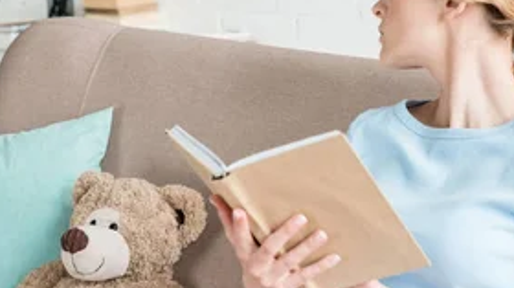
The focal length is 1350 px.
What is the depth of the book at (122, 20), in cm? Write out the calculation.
Edge pixels: (85, 16), (163, 16)
True size ~ 22.0 cm
Size in the image = 163 - 85 = 78 px
Depth = focal length * true size / size in the image = 1350 * 22.0 / 78 = 380.8 cm
